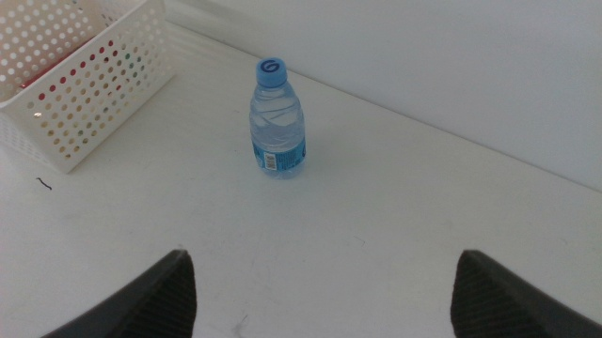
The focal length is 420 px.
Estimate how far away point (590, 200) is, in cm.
54.1
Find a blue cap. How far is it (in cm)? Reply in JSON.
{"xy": [270, 69], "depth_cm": 44.9}
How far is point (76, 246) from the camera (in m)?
0.514
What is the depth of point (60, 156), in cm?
54.1
